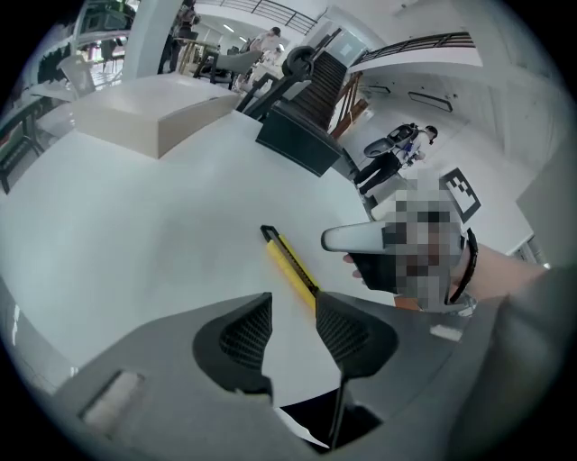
<question>The utility knife located at (290, 263) further away than the surface at (179, 243)? Answer in JSON.</question>
<answer>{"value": true}</answer>
<question>So how far away from us is the surface at (260, 251) in this picture (inches)? Answer in JSON.</question>
<answer>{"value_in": 6.6}</answer>
<question>I want to know how far the surface at (297, 185) is from the camera. Measure in inches. Answer in JSON.</question>
<answer>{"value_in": 11.5}</answer>
<question>Estimate the distance that separates the surface at (259, 113) and the utility knife located at (290, 263). Measure in inches. Answer in JSON.</question>
<answer>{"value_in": 25.7}</answer>
<question>Compare the depth of the surface at (341, 221) and the surface at (179, 127); which is closer to the camera? Answer in JSON.</question>
<answer>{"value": "surface at (179, 127)"}</answer>
<question>Is the surface at (259, 113) less than 9 inches from the camera? Answer in JSON.</question>
<answer>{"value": false}</answer>
